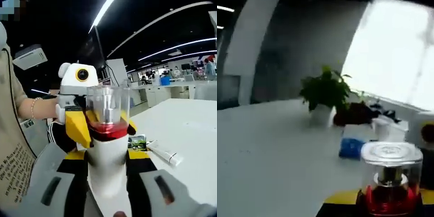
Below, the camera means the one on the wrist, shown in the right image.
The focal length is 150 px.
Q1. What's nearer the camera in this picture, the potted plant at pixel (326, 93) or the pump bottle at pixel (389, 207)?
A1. the pump bottle

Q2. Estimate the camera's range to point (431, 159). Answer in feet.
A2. 0.5 feet

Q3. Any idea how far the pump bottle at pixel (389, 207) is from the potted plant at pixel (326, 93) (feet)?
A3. 2.9 feet

